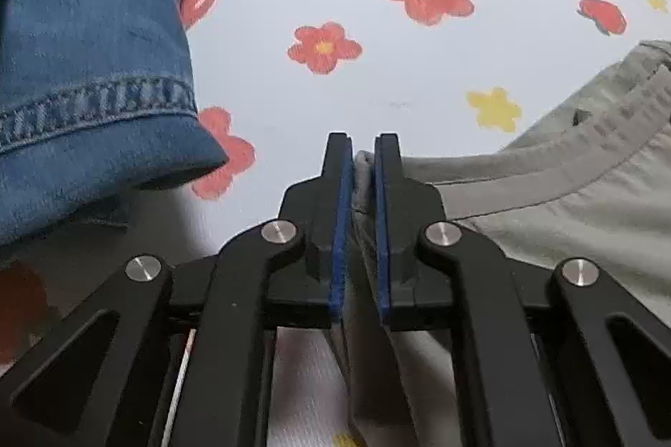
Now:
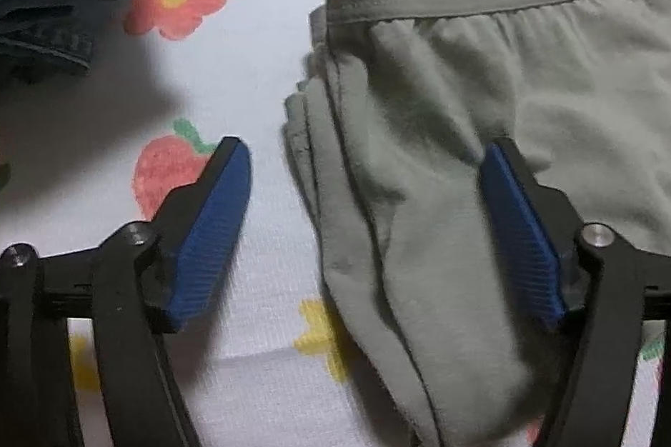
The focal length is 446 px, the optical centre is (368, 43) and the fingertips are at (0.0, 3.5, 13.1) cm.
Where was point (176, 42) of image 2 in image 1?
[209, 202]
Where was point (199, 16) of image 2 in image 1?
[229, 174]
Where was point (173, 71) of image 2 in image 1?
[208, 232]
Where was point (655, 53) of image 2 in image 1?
[647, 232]
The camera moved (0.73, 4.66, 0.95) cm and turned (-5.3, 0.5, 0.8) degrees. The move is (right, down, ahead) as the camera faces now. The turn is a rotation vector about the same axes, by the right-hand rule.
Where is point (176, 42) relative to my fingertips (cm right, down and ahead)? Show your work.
Match in image 1: (209, 202)
Lens distortion: too large to triangulate
Depth by eye ≈ 14.9 cm
Right of the camera ≈ -6.9 cm
Down from the camera ≈ 0.0 cm
From the fingertips = (right, down, depth) − fingertips = (-6.9, 0.0, 14.9) − (0.0, 3.5, 13.1) = (-6.9, -3.5, 1.8) cm
Between the fingers? no
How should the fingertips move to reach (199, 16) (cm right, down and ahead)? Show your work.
Match in image 1: (229, 174)
Lens distortion: too large to triangulate
Depth by eye ≈ 15.8 cm
Right of the camera ≈ -6.3 cm
Down from the camera ≈ -1.0 cm
From the fingertips = (right, down, depth) − fingertips = (-6.3, -1.0, 15.8) − (0.0, 3.5, 13.1) = (-6.3, -4.5, 2.7) cm
Between the fingers? no
